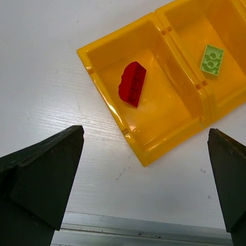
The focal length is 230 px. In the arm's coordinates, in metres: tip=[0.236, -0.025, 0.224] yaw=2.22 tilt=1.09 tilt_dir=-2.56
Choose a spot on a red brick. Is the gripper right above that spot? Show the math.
Red brick: pixel (132, 82)
Spot straight below the gripper: (134, 143)
Error right in the picture ≈ -0.004 m
Error up in the picture ≈ 0.092 m
Picture right, in the arm's axes = (cos(yaw), sin(yaw)) = (cos(2.22), sin(2.22)) = (-0.605, 0.797)
Picture up, in the arm's axes = (-sin(yaw), cos(yaw)) = (-0.797, -0.605)
Move = error right × picture right + error up × picture up = -0.004 × (-0.605, 0.797) + 0.092 × (-0.797, -0.605) = (-0.071, -0.059) m
Goal = tip + move = (0.236, -0.025) + (-0.071, -0.059) = (0.165, -0.084) m
Distance to move = √((-0.071)² + (-0.059)²) = 0.092 m
Lined up (within 0.02 m)? 0.092 ≥ 0.02, so no
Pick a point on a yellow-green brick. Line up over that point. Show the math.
Yellow-green brick: pixel (212, 60)
Spot straight below the gripper: (134, 143)
Error right in the picture ≈ 0.125 m
Error up in the picture ≈ 0.138 m
Picture right, in the arm's axes = (cos(yaw), sin(yaw)) = (cos(2.22), sin(2.22)) = (-0.605, 0.797)
Picture up, in the arm's axes = (-sin(yaw), cos(yaw)) = (-0.797, -0.605)
Move = error right × picture right + error up × picture up = 0.125 × (-0.605, 0.797) + 0.138 × (-0.797, -0.605) = (-0.186, 0.016) m
Goal = tip + move = (0.236, -0.025) + (-0.186, 0.016) = (0.050, -0.009) m
Distance to move = √((-0.186)² + 0.016²) = 0.187 m
Already lined up (within 0.02 m)? 0.187 ≥ 0.02, so no
